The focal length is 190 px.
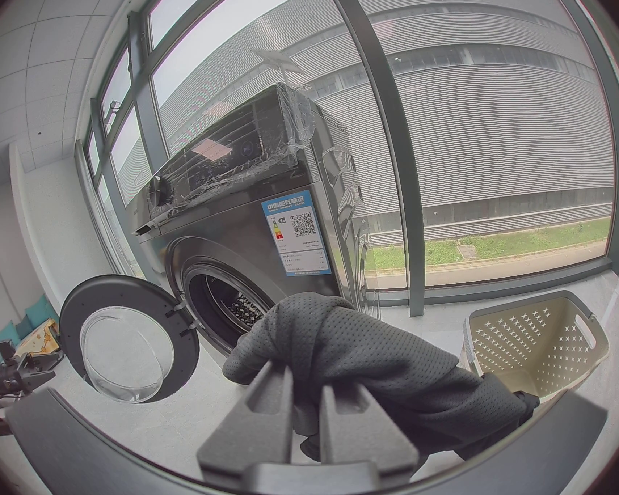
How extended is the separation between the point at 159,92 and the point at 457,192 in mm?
2055

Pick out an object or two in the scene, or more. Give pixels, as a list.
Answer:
- laundry basket (533,335)

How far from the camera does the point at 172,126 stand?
101.6 centimetres

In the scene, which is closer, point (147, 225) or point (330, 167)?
point (330, 167)

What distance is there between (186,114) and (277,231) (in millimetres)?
1347

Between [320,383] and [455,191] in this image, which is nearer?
[320,383]

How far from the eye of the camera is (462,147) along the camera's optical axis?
0.559 metres

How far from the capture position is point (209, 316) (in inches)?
20.12

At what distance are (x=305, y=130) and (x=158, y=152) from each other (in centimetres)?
152.1

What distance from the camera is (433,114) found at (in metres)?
0.544

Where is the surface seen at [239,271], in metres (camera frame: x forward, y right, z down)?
(0.320, -0.124, 0.043)

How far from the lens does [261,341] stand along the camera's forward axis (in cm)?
7.8

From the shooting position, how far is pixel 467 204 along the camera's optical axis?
648mm

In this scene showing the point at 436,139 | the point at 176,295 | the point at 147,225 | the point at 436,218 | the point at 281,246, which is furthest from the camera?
the point at 436,218

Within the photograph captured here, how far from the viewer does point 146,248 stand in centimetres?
44.0

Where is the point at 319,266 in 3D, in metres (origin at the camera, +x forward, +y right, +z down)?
(0.241, 0.013, 0.024)

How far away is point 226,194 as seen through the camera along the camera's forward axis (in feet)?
0.774

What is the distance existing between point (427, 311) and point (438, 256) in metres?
0.275
